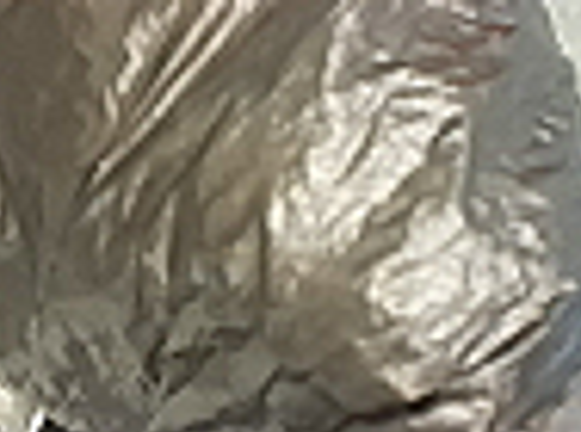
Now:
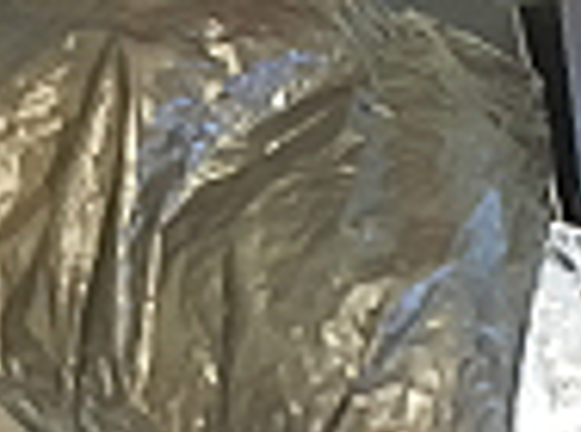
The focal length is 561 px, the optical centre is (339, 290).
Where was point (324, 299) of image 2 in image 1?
out of view
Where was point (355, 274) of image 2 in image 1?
out of view
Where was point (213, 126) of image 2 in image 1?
out of view
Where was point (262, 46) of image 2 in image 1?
out of view
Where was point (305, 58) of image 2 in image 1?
out of view
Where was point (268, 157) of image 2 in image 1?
out of view
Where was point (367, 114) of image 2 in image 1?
out of view
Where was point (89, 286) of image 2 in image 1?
out of view
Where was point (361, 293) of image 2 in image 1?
out of view
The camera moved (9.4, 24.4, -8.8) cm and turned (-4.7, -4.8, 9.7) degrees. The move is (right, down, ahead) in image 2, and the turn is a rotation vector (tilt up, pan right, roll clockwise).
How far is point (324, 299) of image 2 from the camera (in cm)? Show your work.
In image 1: out of view, so can't triangulate
Depth by eye ≈ 13.0 cm
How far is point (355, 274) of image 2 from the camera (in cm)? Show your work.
In image 1: out of view, so can't triangulate
Depth by eye ≈ 13.1 cm
